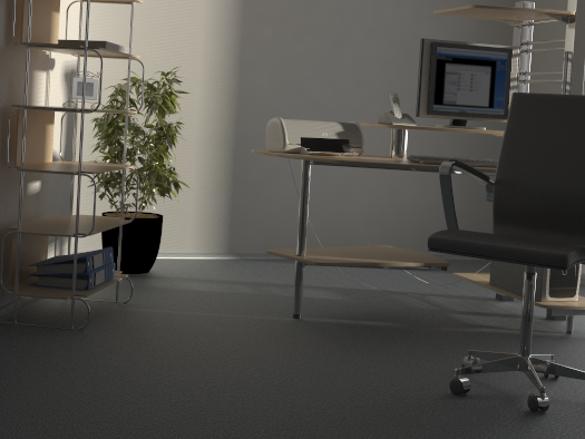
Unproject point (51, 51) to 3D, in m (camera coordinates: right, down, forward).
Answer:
(-1.10, -0.77, 4.52)

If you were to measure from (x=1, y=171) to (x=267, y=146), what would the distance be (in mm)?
1195

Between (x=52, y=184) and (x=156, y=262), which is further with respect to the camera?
(x=156, y=262)

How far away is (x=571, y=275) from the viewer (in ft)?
14.6

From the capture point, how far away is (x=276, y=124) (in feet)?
14.8

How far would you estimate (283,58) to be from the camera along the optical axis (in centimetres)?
609

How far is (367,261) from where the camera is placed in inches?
173

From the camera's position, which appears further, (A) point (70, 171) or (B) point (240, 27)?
(B) point (240, 27)

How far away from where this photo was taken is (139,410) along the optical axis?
3.01m

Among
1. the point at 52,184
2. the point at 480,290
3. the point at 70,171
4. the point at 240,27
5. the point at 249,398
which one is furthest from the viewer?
the point at 240,27

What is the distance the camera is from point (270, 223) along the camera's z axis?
6193 millimetres

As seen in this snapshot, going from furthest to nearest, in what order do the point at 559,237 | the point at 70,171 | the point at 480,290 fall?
1. the point at 480,290
2. the point at 70,171
3. the point at 559,237

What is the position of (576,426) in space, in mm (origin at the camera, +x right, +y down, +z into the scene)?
(881, 639, 3091)

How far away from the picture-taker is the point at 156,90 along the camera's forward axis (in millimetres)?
5476

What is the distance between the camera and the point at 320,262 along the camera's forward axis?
4.29m

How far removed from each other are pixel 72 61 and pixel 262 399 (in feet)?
7.59

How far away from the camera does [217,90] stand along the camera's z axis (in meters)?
5.97

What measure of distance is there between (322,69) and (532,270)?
3.06 meters

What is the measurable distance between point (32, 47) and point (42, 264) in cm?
90

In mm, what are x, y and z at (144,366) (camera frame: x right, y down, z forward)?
(-518, 510, 3518)

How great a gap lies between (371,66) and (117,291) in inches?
99.4

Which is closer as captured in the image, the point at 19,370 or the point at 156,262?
the point at 19,370

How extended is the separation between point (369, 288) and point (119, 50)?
6.29ft
